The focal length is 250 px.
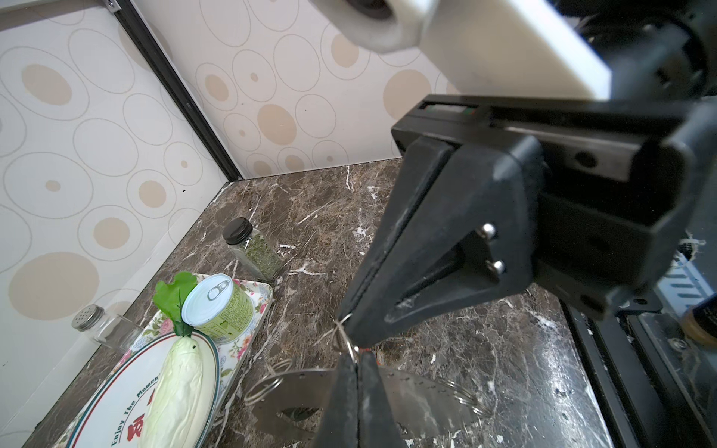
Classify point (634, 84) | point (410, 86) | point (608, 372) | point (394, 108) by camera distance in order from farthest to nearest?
point (394, 108)
point (410, 86)
point (608, 372)
point (634, 84)

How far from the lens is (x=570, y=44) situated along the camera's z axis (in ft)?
0.203

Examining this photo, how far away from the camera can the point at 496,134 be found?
8.4 centimetres

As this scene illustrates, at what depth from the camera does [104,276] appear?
48.2 centimetres

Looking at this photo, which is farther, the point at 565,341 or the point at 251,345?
the point at 251,345

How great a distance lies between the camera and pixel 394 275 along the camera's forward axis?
0.299ft

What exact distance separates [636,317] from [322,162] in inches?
25.32

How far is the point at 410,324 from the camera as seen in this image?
108mm

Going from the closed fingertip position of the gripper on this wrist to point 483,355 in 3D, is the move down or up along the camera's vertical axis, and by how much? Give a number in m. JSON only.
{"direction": "down", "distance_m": 0.086}

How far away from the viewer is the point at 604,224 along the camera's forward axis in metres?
0.073

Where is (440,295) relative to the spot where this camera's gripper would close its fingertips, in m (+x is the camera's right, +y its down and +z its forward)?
(0.037, -0.021, 0.014)

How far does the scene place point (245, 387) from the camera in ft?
1.052

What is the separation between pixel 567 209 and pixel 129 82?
0.771 metres

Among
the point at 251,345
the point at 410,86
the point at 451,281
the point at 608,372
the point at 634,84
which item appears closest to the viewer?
the point at 634,84

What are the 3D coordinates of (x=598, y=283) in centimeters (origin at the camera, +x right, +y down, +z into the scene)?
(8.2, 1.9, 8.5)

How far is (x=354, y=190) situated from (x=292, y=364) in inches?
12.90

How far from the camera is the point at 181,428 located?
274mm

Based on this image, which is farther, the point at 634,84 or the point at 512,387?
the point at 512,387

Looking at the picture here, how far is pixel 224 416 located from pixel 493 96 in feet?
1.310

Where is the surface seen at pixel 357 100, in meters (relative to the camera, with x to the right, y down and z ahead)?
(0.004, -0.264, 0.575)

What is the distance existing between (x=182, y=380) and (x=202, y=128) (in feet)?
1.951

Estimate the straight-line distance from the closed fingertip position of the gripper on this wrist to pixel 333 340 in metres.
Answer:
0.256

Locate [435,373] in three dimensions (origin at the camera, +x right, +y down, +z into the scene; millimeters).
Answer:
(88, 156, 277)

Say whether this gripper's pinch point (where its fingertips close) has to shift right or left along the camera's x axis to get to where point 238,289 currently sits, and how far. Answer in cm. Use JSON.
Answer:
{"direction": "left", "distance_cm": 17.3}

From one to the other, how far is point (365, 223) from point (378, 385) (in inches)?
15.22

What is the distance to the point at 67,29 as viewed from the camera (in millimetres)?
447

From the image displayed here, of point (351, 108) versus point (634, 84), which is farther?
point (351, 108)
